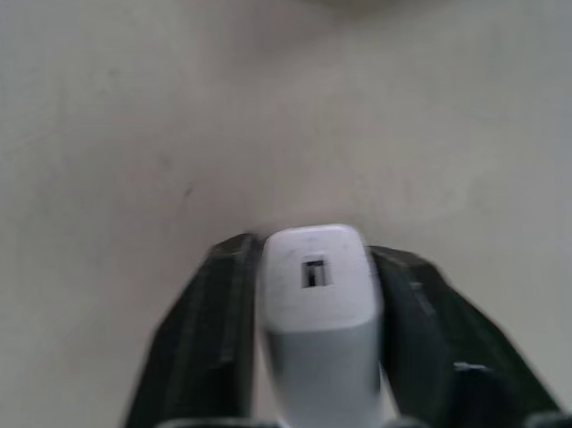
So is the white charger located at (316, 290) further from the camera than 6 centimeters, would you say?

Yes

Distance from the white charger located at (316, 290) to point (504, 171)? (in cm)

Close to 6.6 centimeters.

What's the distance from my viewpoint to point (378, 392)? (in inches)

Roughly 3.4 inches.

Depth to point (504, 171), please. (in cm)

Depth: 11.4 centimeters.

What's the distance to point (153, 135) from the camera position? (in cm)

9.5 centimeters.

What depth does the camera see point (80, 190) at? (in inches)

Depth: 3.9 inches.

